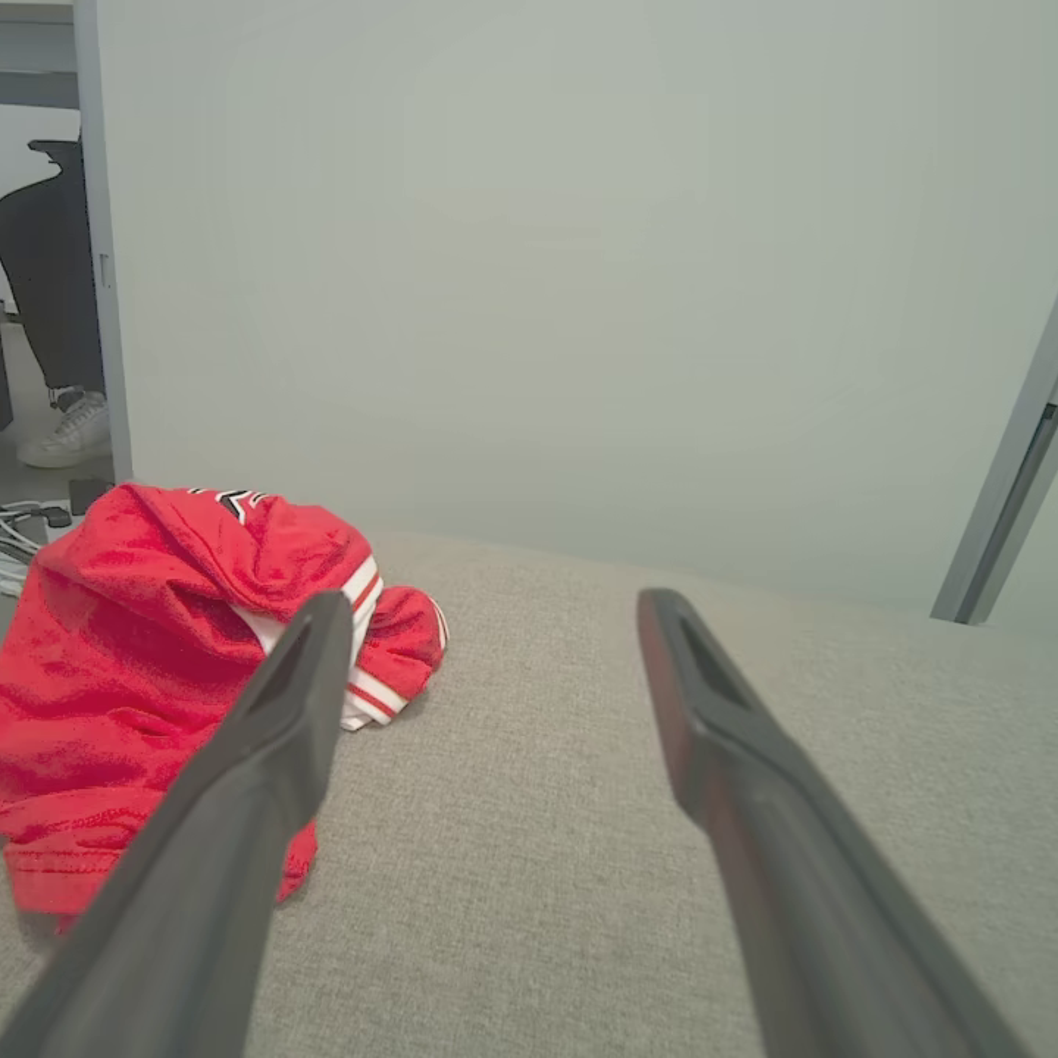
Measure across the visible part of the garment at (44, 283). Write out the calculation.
Physical size ≈ 41.6 cm
Opposite edges: (35, 184), (55, 387)
Size in the image = √((55 − 35)² + (387 − 184)²) = 204 px
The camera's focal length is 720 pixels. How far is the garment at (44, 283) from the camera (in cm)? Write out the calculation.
Depth = focal length × physical size ÷ size in the image = 720 × 41.6 ÷ 204 = 146.8 cm
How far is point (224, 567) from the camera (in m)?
0.295
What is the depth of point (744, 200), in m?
0.667
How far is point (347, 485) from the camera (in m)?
0.854
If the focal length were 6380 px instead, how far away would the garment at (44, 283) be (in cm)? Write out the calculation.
Depth = focal length × physical size ÷ size in the image = 6380 × 41.6 ÷ 204 = 1301.0 cm
